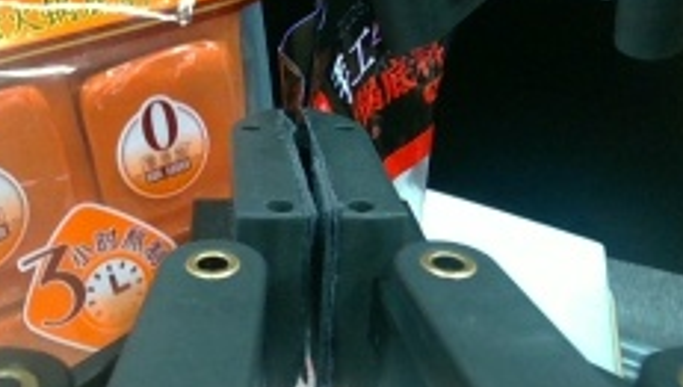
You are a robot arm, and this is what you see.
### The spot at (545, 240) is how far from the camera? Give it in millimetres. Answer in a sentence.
Looking through the camera, the spot at (545, 240) is about 428 millimetres away.

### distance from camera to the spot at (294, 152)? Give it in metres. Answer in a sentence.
The spot at (294, 152) appears at a camera distance of 0.105 metres.

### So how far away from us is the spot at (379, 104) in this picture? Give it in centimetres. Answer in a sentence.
Relative to the camera, the spot at (379, 104) sits at a depth of 16.5 centimetres.

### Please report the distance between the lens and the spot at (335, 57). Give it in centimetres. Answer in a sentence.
Along the camera's viewing axis, the spot at (335, 57) is 15.1 centimetres out.

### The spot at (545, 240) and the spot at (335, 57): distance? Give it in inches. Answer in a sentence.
The distance separating the spot at (545, 240) and the spot at (335, 57) is roughly 12.3 inches.

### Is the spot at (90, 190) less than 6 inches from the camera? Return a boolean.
False

